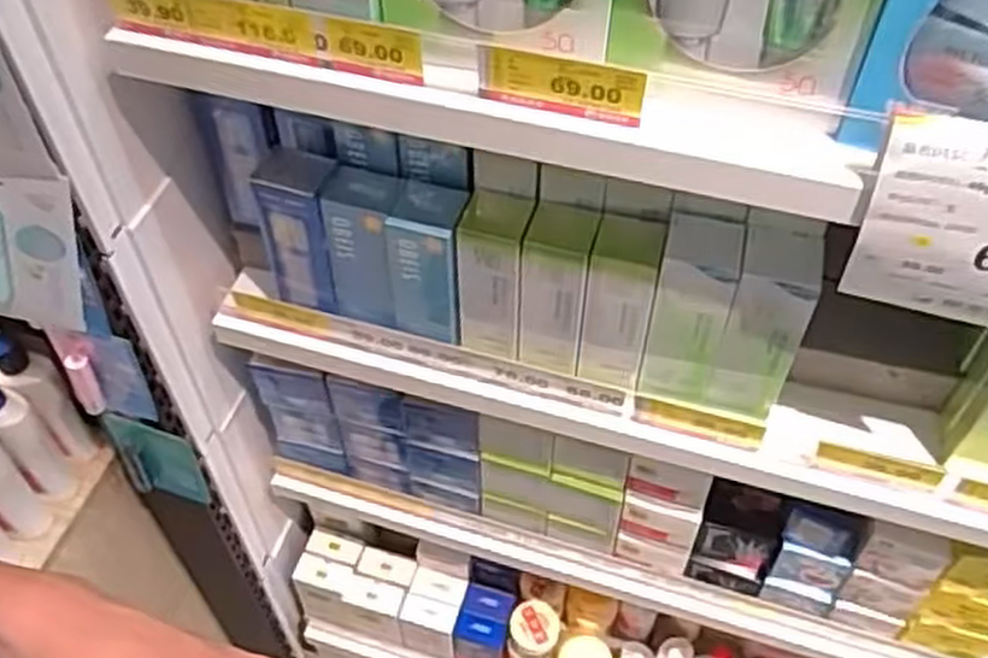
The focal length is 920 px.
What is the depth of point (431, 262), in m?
0.709
